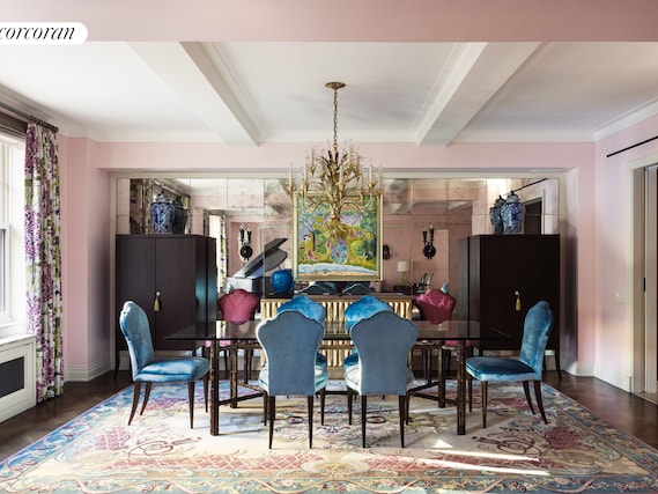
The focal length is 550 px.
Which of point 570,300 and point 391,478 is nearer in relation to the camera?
point 391,478

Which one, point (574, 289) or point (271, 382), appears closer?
point (271, 382)

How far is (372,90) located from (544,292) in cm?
307

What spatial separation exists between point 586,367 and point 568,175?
2225mm

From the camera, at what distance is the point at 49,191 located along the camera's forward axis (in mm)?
5209

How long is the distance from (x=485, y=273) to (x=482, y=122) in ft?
5.36

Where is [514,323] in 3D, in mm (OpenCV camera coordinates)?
(2041, 841, 6060)

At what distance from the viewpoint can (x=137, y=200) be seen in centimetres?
662

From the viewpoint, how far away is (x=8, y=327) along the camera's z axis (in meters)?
4.92

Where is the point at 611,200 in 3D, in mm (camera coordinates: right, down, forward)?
(3014, -494, 5863)

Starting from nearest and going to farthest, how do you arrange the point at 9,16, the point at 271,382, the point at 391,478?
the point at 9,16 < the point at 391,478 < the point at 271,382

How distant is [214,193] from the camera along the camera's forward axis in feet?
21.6

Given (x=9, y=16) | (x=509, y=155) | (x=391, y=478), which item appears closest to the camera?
(x=9, y=16)

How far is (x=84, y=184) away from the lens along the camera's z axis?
5.99 m

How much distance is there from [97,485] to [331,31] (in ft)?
9.23

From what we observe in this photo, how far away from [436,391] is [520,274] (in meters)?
1.70

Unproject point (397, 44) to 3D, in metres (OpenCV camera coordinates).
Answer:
(0.45, -1.34, 3.63)

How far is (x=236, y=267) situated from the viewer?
6.56 metres

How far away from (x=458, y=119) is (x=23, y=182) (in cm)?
401

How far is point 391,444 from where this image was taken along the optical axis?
152 inches

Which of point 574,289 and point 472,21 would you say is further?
point 574,289

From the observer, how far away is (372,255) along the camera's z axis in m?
6.57

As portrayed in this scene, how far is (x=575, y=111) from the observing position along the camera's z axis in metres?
5.31
